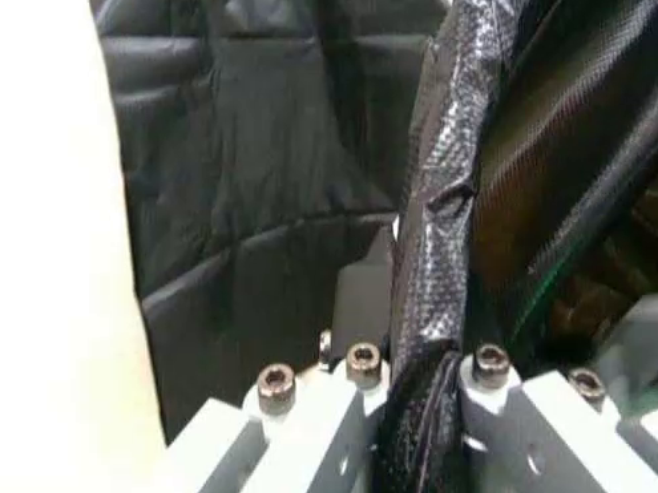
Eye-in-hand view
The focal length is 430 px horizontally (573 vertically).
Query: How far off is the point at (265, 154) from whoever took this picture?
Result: It's 0.371 meters away.
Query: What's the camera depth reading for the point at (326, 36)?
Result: That's 0.375 meters.
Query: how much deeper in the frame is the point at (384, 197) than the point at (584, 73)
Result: Around 0.273 meters, I think.
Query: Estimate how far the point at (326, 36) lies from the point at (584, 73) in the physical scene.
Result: Approximately 0.279 meters.
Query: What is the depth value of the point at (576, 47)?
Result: Approximately 0.126 meters.
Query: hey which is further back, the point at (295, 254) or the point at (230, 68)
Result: I think the point at (295, 254).
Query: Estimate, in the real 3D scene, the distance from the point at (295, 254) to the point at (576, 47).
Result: Roughly 0.304 meters in a straight line.
